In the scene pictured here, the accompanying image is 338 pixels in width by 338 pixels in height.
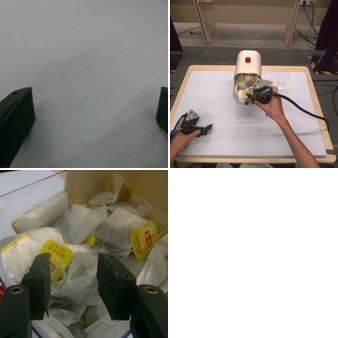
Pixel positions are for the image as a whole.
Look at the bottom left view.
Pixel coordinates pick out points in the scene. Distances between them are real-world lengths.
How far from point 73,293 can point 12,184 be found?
1.182ft

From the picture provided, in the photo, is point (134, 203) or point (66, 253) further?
point (134, 203)

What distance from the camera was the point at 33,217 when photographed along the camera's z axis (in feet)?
0.42

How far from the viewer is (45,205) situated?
0.13 meters

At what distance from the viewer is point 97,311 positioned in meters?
0.10

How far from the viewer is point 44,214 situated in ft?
0.44

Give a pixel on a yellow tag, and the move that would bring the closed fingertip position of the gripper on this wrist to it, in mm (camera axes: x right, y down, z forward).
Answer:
[57, 259], offset (-11, -4, 5)

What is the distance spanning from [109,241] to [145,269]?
0.116 feet

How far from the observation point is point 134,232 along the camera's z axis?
13.3 cm

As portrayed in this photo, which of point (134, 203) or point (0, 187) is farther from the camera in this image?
point (0, 187)

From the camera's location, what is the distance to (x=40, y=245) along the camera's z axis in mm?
120

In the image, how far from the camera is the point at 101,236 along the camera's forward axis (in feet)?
0.44

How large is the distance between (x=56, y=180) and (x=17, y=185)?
0.382 ft

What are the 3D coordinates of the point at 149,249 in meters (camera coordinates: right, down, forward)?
(0.052, -0.004, 0.132)

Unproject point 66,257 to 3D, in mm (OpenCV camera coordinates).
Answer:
(-14, 3, 118)

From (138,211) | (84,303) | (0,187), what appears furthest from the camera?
(0,187)

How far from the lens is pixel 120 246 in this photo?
0.13 m
